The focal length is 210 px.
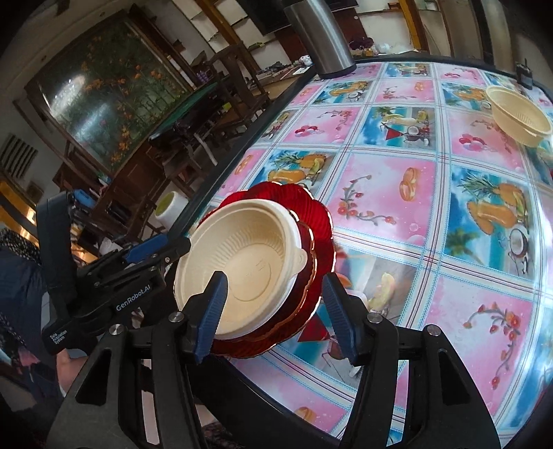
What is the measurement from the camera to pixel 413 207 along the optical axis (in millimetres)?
195

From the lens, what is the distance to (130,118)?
213.2 centimetres

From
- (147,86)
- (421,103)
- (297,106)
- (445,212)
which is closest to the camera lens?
(445,212)

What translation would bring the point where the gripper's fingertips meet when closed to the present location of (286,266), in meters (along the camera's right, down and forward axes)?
(0.008, -0.005, 0.032)

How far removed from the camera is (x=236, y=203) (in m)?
0.23

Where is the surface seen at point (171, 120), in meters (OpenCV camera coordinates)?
(-0.916, -0.940, 1.577)

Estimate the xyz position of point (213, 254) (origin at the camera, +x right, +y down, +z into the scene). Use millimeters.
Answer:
(-74, 34, 251)

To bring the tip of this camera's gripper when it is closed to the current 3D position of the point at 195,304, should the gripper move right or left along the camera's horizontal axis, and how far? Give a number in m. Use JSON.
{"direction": "left", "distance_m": 0.036}

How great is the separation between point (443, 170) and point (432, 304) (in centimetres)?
16.1

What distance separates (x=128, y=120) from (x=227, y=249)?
10.002ft

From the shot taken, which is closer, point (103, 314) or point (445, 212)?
point (103, 314)

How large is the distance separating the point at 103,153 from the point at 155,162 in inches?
30.99

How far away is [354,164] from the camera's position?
0.27 metres

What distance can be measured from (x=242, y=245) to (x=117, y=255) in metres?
0.15

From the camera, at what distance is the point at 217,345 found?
6.84 inches

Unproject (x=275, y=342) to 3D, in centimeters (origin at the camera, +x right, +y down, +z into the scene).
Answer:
(0.1, 9.1, 14.9)

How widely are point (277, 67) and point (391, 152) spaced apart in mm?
2788

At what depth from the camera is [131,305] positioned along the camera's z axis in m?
0.12

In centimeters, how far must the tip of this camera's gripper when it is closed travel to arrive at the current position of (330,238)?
7.3

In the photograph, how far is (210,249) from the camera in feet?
0.82

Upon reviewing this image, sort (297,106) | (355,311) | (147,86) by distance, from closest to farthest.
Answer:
(355,311)
(297,106)
(147,86)

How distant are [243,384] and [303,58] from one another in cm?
272.3

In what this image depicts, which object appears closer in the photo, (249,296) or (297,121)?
(249,296)

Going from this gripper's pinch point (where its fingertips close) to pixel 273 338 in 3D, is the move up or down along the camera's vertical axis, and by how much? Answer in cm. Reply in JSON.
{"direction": "down", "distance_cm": 5.4}

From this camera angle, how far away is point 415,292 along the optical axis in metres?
0.15

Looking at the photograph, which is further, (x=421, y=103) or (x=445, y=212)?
(x=421, y=103)

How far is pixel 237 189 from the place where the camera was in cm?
36.3
